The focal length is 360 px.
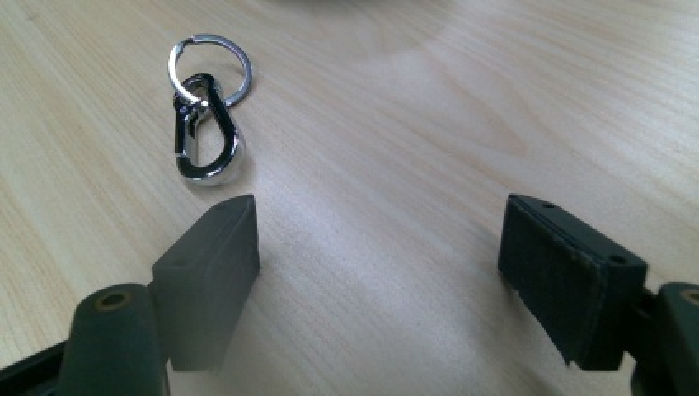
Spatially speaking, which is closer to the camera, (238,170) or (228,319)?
(228,319)

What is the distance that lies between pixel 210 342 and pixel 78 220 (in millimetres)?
80

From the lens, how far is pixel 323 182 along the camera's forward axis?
0.120 m

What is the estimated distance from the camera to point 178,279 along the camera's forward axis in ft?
0.199

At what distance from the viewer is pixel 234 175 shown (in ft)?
0.398

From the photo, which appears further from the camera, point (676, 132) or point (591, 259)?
point (676, 132)

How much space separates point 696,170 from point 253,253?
0.147 metres

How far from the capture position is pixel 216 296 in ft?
0.218

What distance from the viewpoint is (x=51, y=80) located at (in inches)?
5.68

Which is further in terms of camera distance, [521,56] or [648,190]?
[521,56]

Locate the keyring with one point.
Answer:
(205, 113)

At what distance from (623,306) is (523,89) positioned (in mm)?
103

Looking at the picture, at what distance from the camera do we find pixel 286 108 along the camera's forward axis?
0.447ft

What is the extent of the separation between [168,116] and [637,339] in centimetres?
14.9

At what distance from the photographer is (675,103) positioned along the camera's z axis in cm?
13.6

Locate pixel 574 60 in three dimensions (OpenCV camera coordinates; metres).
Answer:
(0.094, -0.057, 0.149)

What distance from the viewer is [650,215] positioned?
0.370ft

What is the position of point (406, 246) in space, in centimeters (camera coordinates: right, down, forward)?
(1.7, 1.5, 10.8)
